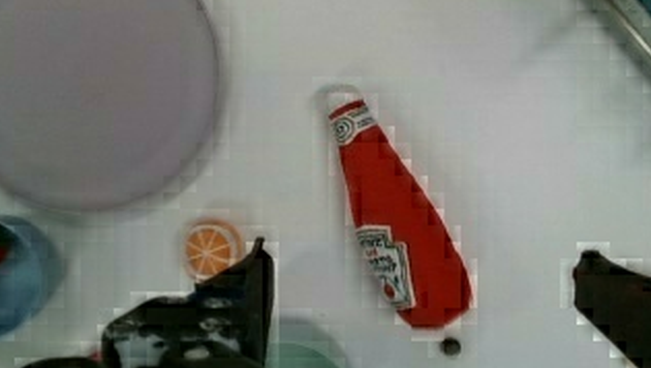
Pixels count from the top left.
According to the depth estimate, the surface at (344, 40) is 55.7cm from the camera.
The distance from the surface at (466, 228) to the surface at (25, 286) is 39.0cm.
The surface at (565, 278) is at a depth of 59.5cm.
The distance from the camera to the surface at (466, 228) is 58.3cm.
